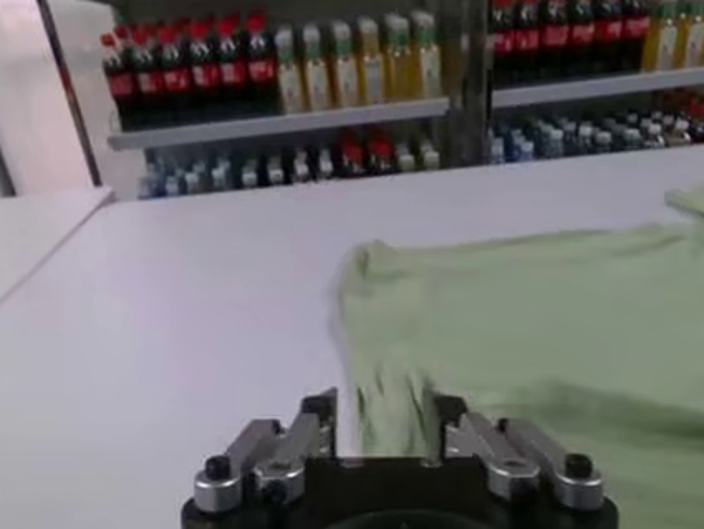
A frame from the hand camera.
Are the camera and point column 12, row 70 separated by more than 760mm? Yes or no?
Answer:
yes
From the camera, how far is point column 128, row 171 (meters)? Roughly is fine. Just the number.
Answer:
1.43
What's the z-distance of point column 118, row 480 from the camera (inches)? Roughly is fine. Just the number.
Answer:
11
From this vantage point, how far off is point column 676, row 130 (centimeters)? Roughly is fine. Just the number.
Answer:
134
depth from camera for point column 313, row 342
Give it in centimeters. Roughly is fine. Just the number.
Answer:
38
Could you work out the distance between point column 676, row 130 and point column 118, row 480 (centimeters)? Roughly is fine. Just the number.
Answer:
148
